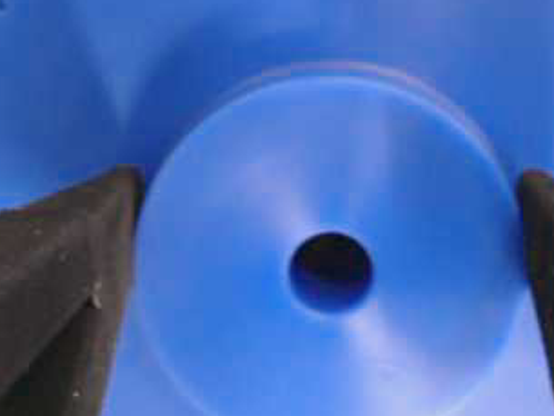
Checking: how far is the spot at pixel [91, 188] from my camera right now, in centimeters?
15.8 centimeters

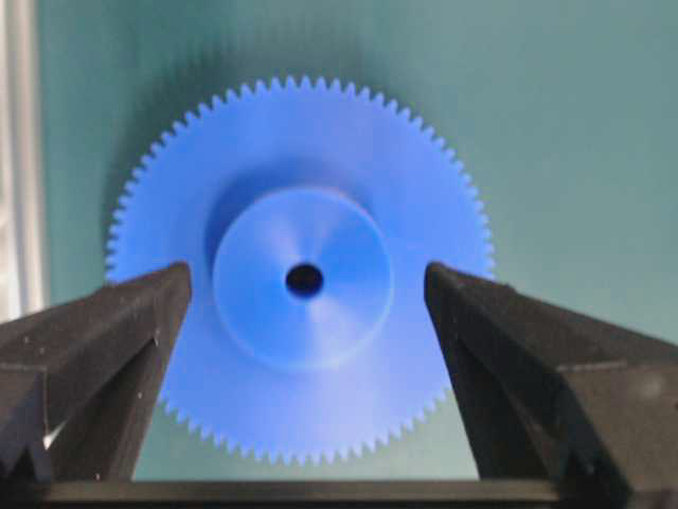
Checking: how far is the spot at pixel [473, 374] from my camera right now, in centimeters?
13.9 centimeters

